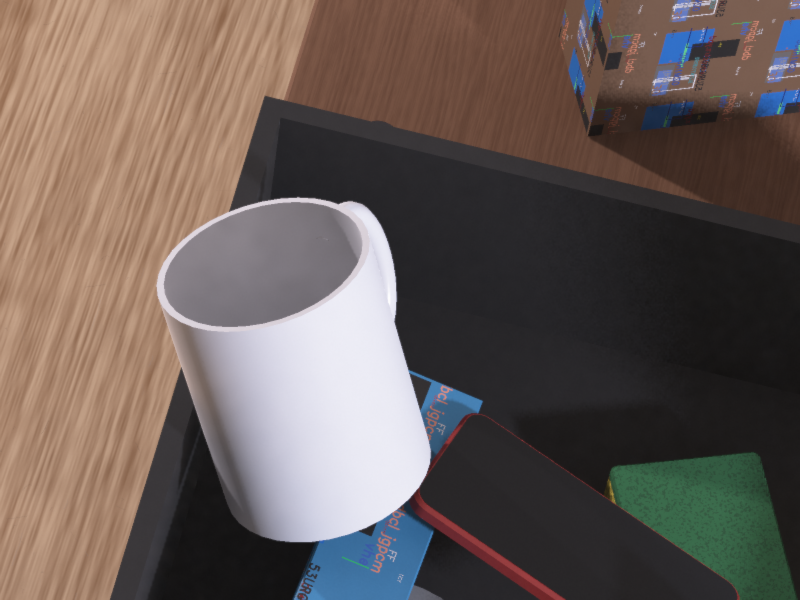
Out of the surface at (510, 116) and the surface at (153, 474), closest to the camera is the surface at (153, 474).
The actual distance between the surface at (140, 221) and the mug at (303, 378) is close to 111 cm.
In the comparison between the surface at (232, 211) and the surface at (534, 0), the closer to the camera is the surface at (232, 211).
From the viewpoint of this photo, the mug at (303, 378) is 145 cm away.
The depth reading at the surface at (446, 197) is 163 cm.
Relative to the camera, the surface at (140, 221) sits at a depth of 255 cm.
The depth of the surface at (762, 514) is 162 cm.
